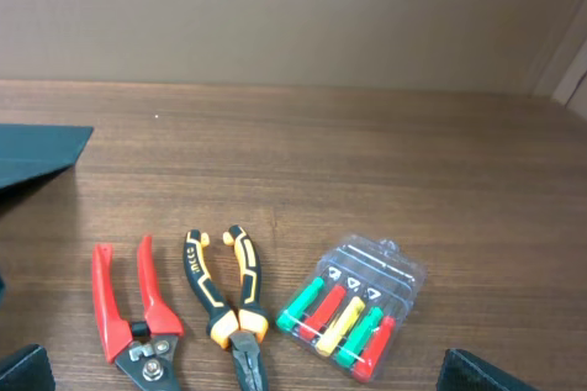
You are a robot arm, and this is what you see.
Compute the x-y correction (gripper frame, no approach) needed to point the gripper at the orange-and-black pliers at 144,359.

Left 6.3 cm; down 10.7 cm

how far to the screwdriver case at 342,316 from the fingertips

About 19.7 cm

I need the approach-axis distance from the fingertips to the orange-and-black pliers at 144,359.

About 11.4 cm

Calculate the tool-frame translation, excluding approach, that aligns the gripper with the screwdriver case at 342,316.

Right 6.5 cm; down 10.5 cm

